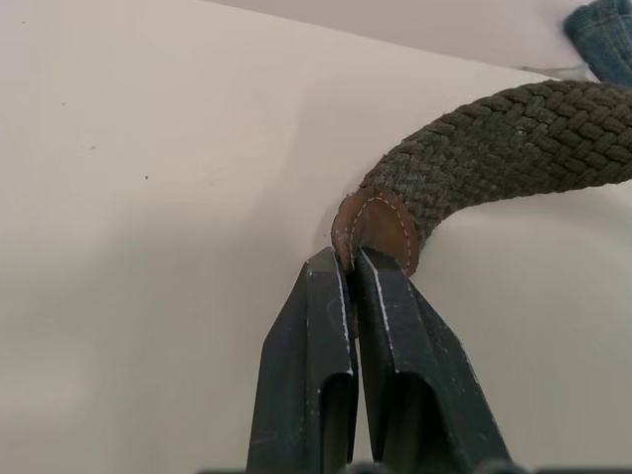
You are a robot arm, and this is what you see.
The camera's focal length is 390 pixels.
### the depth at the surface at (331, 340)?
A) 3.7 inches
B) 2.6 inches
B

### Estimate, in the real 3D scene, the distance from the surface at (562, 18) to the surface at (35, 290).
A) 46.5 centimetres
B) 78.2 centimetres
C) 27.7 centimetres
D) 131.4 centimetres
C

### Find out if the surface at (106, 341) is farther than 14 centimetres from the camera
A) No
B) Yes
A

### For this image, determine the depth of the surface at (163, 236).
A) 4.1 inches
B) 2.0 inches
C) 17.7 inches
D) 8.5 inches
A

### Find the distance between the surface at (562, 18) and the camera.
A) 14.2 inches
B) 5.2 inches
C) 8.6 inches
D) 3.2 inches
C

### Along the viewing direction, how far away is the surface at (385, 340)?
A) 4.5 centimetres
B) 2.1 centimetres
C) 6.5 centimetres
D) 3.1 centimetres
C

